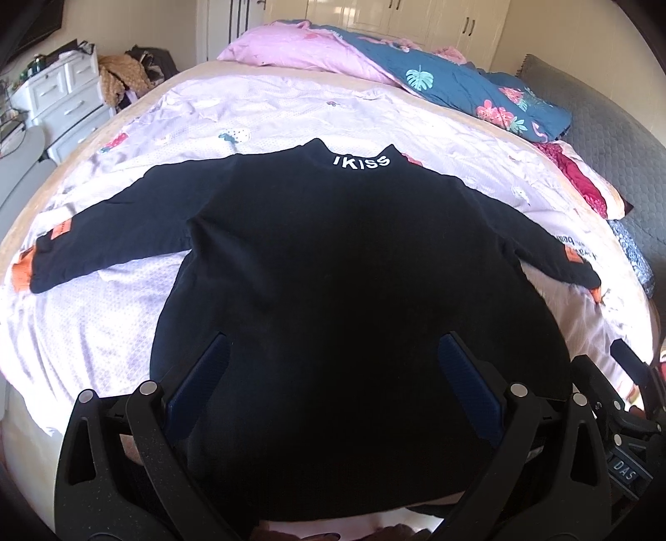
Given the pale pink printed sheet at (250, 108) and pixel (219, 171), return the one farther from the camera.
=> The pale pink printed sheet at (250, 108)
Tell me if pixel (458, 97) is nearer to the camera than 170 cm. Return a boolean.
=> True
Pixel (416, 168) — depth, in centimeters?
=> Around 38.7 cm
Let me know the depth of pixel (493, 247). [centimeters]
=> Around 29.8 cm
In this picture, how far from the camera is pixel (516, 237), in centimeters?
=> Around 33.0 cm
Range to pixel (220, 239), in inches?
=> Around 9.3 in
